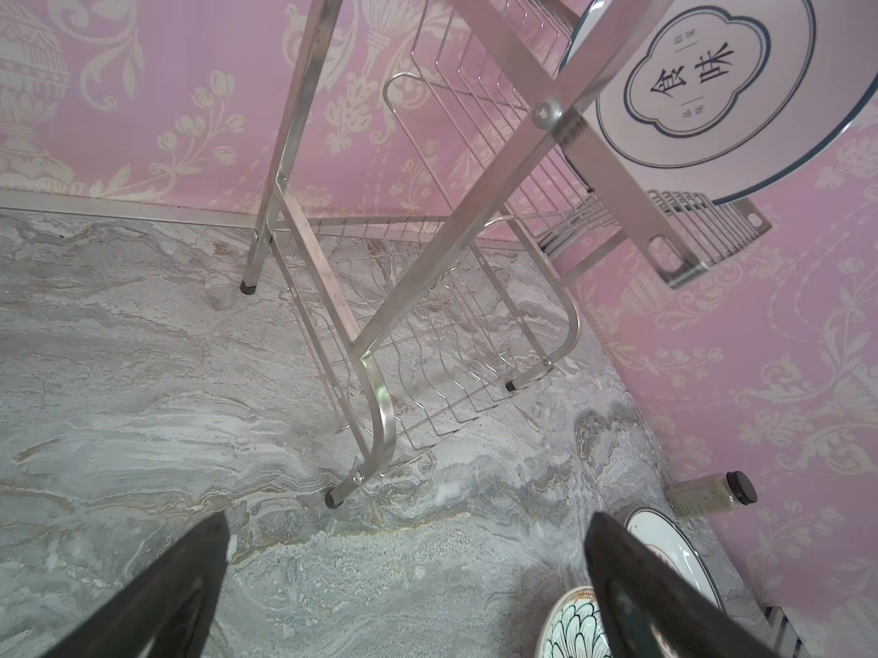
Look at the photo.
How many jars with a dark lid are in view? There is one jar with a dark lid.
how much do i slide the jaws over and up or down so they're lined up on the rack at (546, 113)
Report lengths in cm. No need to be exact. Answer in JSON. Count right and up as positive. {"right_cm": 5, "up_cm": 9}
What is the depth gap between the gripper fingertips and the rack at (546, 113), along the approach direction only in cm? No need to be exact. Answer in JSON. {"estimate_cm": 9}
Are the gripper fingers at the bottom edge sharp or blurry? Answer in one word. Blurry
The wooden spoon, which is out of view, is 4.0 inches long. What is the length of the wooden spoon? The wooden spoon is 4.0 inches long.
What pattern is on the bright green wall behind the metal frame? The wall is pink rather than bright green, and it has a pale floral pattern.
